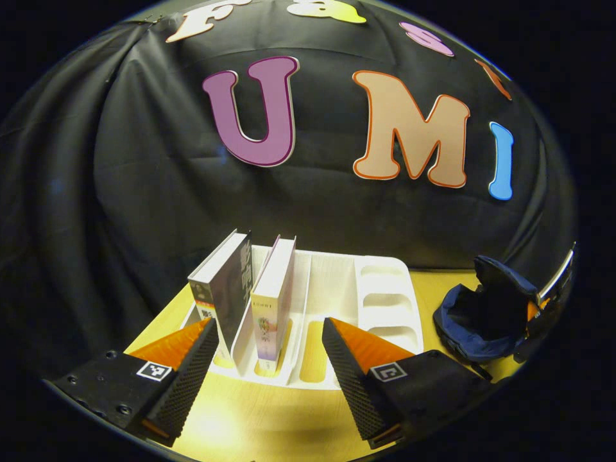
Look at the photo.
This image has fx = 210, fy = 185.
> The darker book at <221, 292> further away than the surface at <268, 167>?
Nope.
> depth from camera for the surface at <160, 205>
About 467 mm.
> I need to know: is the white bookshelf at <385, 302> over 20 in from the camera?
Nope.
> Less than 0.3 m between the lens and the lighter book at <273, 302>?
Yep.
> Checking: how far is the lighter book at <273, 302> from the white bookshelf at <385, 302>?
About 204 mm.
